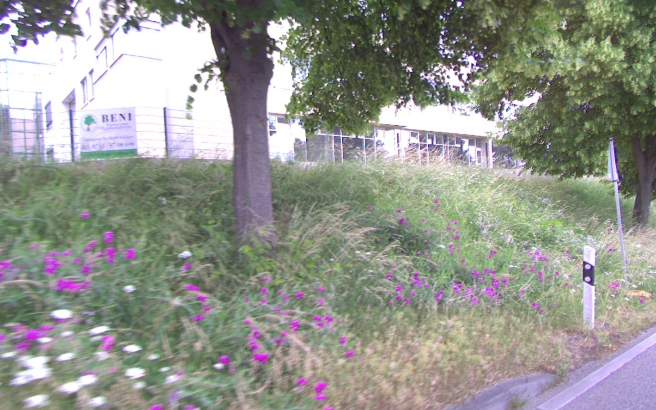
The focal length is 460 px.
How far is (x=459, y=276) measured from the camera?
20.7 feet

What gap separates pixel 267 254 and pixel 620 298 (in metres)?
6.21

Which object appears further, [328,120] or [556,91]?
[556,91]

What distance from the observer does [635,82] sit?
466 inches

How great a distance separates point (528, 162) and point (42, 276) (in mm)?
14527

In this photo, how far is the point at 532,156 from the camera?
1495 cm

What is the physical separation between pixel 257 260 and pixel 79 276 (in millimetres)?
1786

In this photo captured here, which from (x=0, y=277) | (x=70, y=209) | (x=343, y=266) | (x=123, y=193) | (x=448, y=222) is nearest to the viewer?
(x=0, y=277)

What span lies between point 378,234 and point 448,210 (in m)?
2.35

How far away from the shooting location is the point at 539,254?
924 centimetres

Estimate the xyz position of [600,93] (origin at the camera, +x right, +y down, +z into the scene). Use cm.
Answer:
(726, -288, 1286)

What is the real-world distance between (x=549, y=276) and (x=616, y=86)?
8.21 m

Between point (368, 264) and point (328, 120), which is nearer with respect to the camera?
point (368, 264)

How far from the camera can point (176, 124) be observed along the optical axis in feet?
44.7

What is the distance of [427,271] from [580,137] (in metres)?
9.69

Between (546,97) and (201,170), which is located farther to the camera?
(546,97)

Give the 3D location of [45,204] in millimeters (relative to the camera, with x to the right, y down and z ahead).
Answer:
(-2913, -5, 4539)

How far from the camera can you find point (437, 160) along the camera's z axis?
12.4 meters

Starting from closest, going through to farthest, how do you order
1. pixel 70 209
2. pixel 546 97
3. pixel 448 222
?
pixel 70 209
pixel 448 222
pixel 546 97

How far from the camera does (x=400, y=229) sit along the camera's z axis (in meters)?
7.49

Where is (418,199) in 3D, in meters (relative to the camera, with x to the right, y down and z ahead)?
(1.79, -0.10, 9.34)

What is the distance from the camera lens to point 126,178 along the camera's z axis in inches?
270

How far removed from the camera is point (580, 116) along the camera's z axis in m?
13.4
